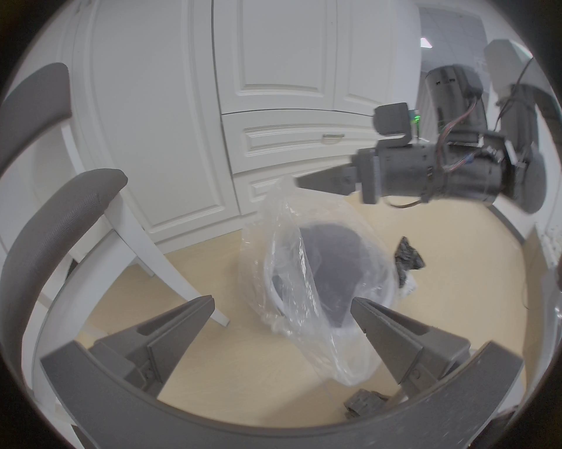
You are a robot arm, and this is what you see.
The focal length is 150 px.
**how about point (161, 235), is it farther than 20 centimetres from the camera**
Yep.

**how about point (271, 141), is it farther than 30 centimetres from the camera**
Yep.

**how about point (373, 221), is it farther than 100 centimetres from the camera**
Nope.

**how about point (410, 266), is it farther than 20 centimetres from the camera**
Yep.

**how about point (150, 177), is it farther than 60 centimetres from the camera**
Nope.

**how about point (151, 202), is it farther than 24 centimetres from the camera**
Yep.

